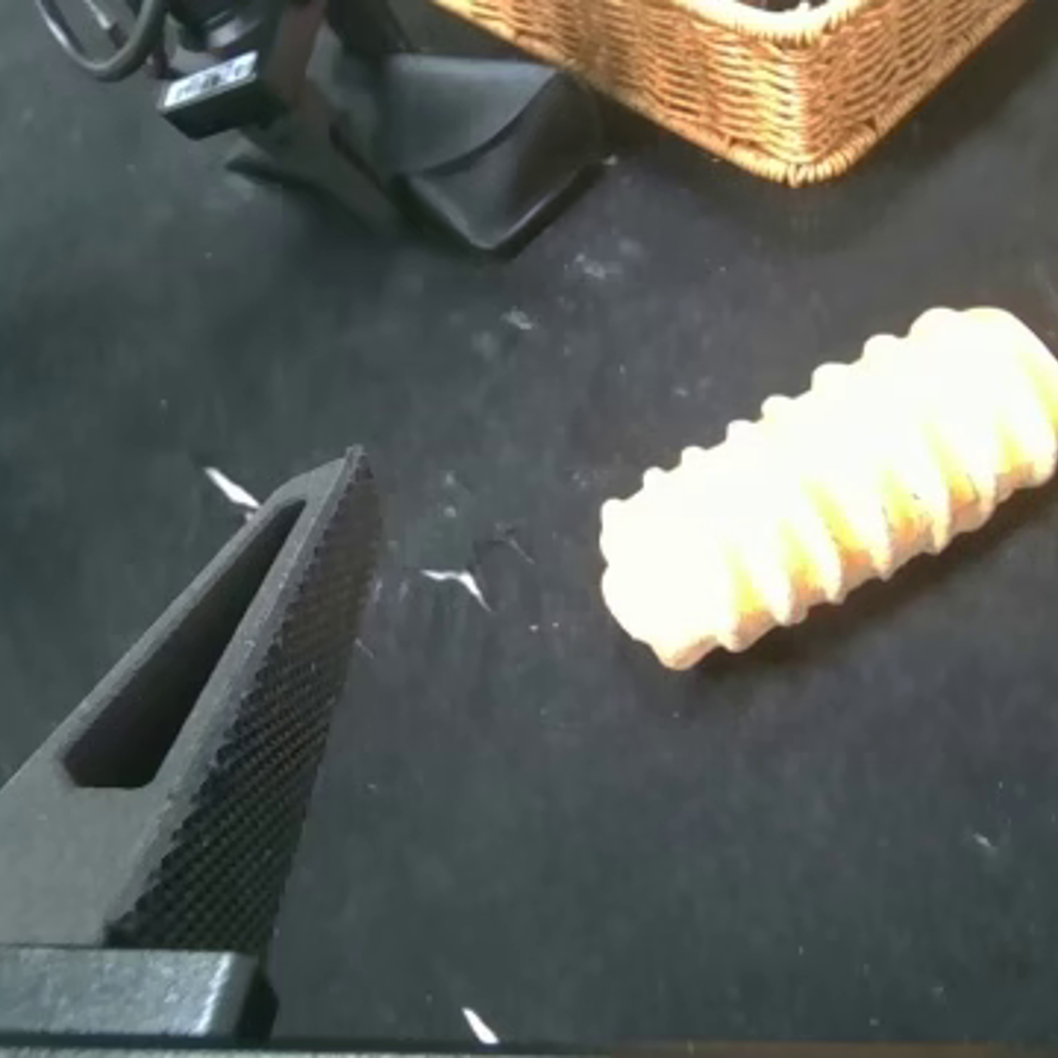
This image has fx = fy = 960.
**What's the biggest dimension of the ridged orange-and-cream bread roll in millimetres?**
Maybe 146 mm.

